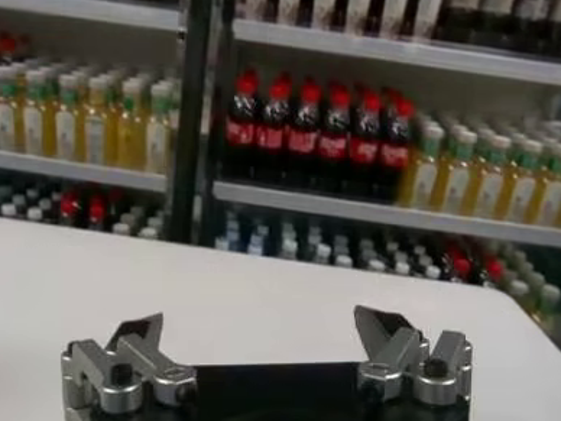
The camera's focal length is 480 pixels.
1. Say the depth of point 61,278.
~19.6 in
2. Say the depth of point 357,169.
~44.0 in
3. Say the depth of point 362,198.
~44.4 in
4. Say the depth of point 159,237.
~46.1 in
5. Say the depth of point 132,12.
~39.6 in
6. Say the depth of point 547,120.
~53.5 in
